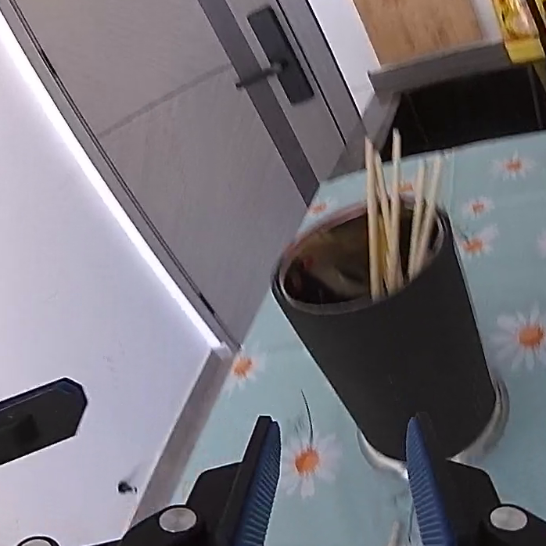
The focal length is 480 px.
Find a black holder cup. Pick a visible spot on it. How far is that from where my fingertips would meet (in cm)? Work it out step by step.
Where the fingertips would meet: at (343, 444), depth ≈ 12.9 cm
Black holder cup: at (399, 355), depth ≈ 25.2 cm
Forward = object depth − fingertip depth = 25.2 − 12.9 = 12.3 cm
Right of the fingertips ≈ 3.0 cm
Down from the fingertips ≈ -1.4 cm
Distance = √(forward² + right² + down²) = √(12.3² + 3.0² + (-1.4)²) = 12.7 cm
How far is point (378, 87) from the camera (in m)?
1.087
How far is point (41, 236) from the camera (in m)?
1.315
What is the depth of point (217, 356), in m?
2.036
